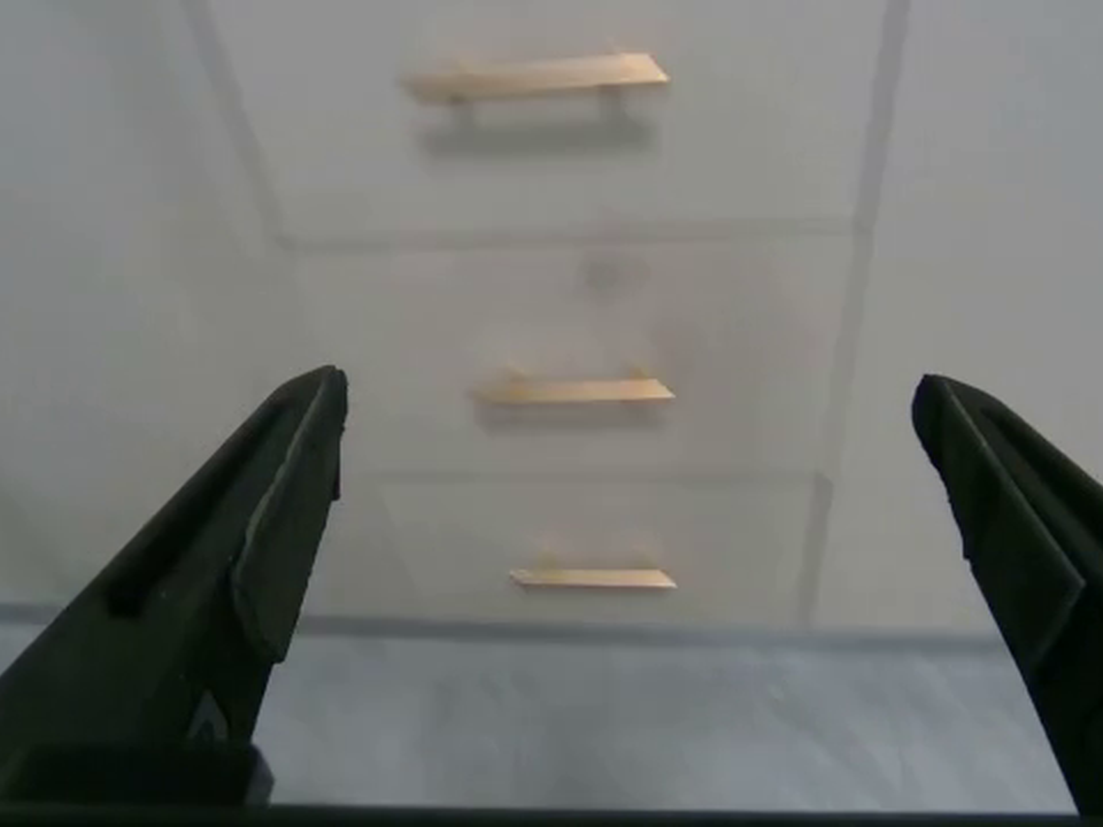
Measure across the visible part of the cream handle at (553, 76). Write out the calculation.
Real span ≈ 14.7 cm
Opposite edges: (408, 89), (657, 67)
Span in pixels = sqrt((657 - 408)^2 + (89 - 67)^2) = 250 px
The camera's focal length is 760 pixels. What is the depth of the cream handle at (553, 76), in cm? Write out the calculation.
Distance = focal length * real span / span in pixels = 760 * 14.7 / 250 = 44.7 cm
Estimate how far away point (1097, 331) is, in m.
0.505
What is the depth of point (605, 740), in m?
0.745
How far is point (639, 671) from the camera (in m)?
0.789
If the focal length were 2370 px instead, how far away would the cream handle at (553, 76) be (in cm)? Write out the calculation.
Distance = focal length * real span / span in pixels = 2370 * 14.7 / 250 = 139.4 cm
